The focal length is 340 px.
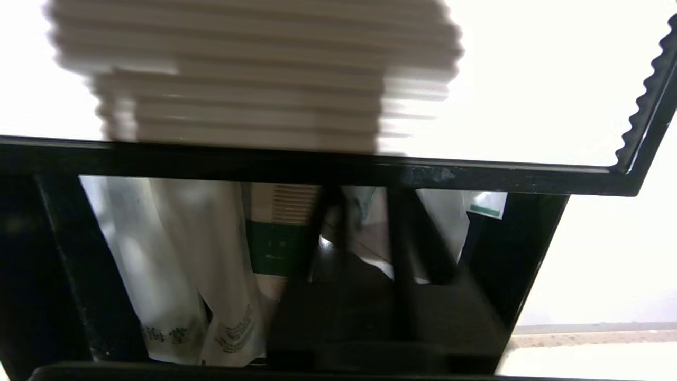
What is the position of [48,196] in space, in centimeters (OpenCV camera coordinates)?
(-11.8, 0.0, 13.8)

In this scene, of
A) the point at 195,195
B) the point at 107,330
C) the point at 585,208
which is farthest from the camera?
the point at 585,208

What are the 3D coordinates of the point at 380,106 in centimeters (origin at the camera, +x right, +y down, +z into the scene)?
(1.1, -2.3, 8.9)

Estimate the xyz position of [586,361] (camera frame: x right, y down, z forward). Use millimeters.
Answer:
(175, 118, 241)

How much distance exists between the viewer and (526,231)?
0.14 m

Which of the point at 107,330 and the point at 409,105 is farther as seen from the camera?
the point at 107,330

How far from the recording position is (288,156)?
0.09m

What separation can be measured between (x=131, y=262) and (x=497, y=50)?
15.2 centimetres

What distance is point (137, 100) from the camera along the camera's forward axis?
81 millimetres

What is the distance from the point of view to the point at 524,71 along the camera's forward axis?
90 millimetres

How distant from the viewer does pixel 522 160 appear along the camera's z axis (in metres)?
0.10

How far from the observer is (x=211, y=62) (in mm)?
80

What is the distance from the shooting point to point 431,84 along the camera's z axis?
0.290 feet

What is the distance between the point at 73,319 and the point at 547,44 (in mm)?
217

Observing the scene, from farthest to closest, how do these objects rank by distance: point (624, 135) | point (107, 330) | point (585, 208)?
1. point (585, 208)
2. point (107, 330)
3. point (624, 135)

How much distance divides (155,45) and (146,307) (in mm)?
119

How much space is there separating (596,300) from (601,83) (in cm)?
20.8

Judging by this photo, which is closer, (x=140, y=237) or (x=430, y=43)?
(x=430, y=43)

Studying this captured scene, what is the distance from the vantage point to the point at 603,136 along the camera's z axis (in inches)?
3.97

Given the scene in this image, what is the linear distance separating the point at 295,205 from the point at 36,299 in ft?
0.37

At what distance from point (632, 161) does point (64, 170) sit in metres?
0.15

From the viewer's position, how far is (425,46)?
85 millimetres

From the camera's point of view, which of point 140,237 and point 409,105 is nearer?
point 409,105
